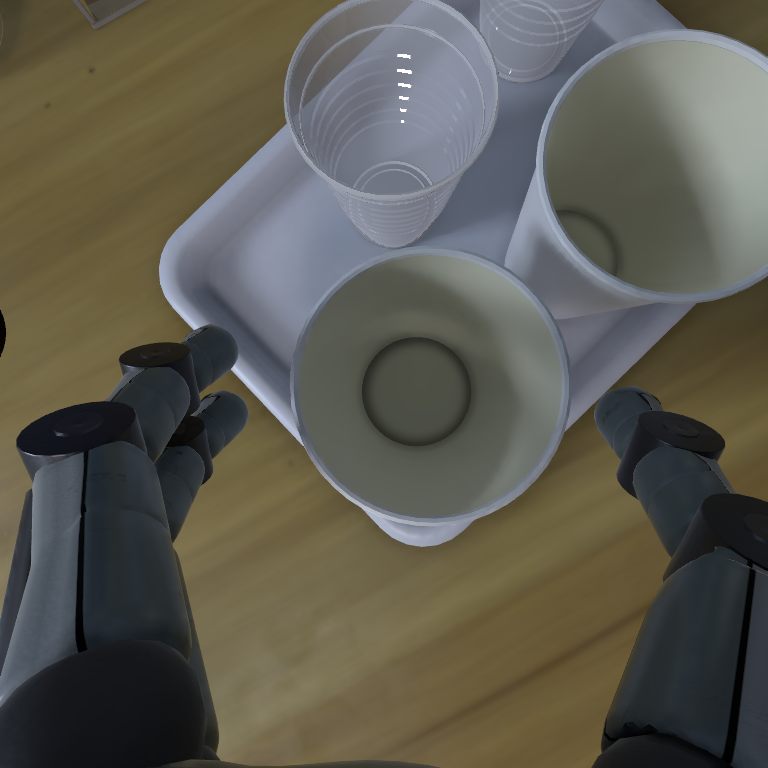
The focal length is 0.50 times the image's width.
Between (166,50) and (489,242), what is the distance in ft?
0.664

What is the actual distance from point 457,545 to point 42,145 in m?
0.304

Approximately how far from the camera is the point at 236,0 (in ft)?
0.709

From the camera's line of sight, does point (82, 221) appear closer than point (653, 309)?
No

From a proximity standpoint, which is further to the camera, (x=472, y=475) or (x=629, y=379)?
(x=629, y=379)

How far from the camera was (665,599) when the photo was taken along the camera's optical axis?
6.2cm

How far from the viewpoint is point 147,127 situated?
0.704ft

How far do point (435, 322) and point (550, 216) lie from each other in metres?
0.066

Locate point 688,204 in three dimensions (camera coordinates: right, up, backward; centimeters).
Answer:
(11.6, 6.8, -15.3)

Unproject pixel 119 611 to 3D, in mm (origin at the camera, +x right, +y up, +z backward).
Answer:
(-28, -24, -42)

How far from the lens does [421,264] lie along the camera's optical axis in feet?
0.398

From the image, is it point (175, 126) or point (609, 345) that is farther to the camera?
point (175, 126)

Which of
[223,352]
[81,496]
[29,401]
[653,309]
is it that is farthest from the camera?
[29,401]

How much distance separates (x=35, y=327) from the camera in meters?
0.212

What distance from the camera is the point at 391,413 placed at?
0.637 ft

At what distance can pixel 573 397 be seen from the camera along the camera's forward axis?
184 millimetres

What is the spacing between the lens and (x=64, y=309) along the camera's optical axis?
0.694ft

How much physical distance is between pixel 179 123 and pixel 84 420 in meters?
0.211

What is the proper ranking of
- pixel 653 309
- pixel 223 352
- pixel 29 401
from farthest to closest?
pixel 29 401 > pixel 653 309 > pixel 223 352

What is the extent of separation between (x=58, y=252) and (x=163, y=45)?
0.125 m

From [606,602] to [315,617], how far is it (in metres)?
0.143

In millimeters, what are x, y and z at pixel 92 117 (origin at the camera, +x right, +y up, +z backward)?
(-157, 144, -216)

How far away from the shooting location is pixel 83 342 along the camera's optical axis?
210mm
